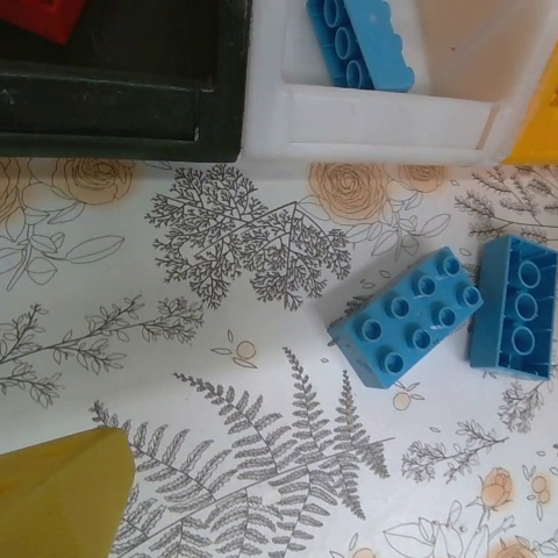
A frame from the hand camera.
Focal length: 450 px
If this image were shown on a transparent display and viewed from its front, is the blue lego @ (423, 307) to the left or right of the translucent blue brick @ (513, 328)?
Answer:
left
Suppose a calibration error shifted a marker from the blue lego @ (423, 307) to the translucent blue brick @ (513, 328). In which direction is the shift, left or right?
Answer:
right
